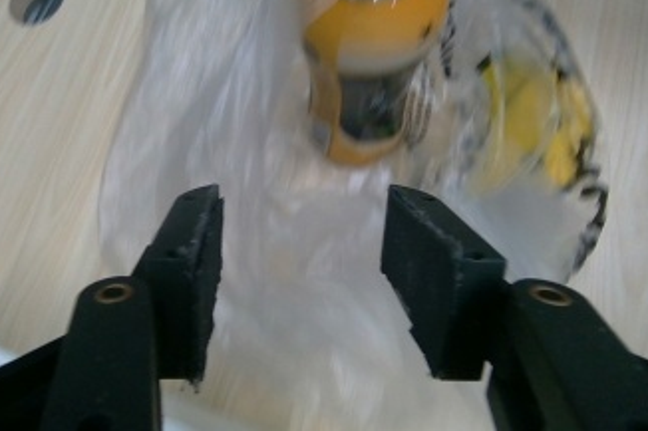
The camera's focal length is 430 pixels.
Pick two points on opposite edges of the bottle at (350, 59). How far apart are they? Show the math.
Real size: about 4.4 cm
Endpoints: (309, 59), (422, 59)
Apparent size = 422 - 309 = 113 px
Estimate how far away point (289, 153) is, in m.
0.277
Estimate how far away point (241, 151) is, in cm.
28.1
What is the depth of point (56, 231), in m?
0.291
